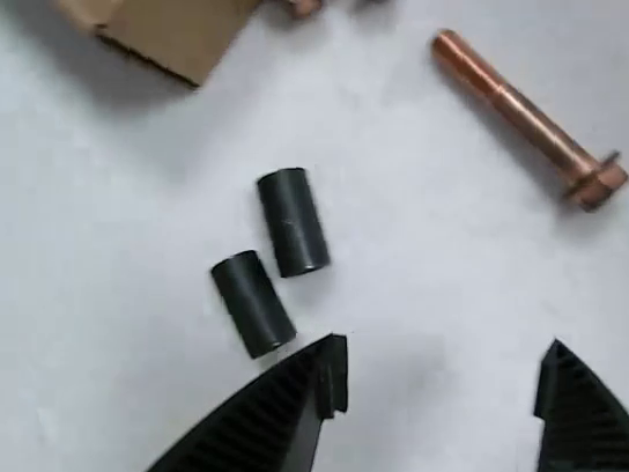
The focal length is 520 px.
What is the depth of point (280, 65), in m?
0.171
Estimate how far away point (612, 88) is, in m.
0.150
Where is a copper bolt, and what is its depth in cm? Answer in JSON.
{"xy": [526, 117], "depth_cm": 14.9}
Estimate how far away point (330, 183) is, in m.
0.171
